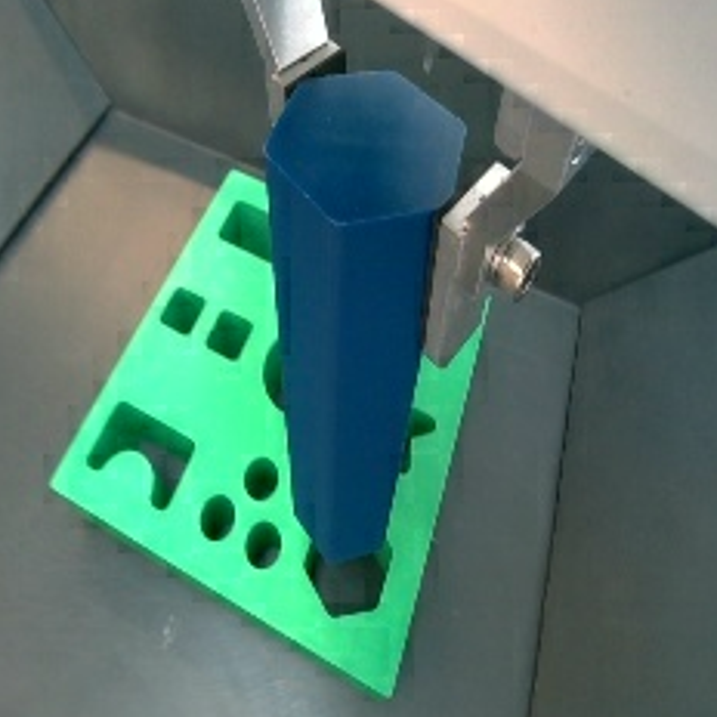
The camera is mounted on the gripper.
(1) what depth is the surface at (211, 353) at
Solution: 34.0cm.
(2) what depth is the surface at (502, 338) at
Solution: 41.7cm.
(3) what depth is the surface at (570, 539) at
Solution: 33.8cm.
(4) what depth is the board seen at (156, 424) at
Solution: 32.8cm.
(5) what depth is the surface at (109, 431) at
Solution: 32.2cm.
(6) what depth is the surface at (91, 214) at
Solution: 44.5cm.
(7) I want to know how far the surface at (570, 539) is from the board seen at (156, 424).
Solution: 29.4cm.
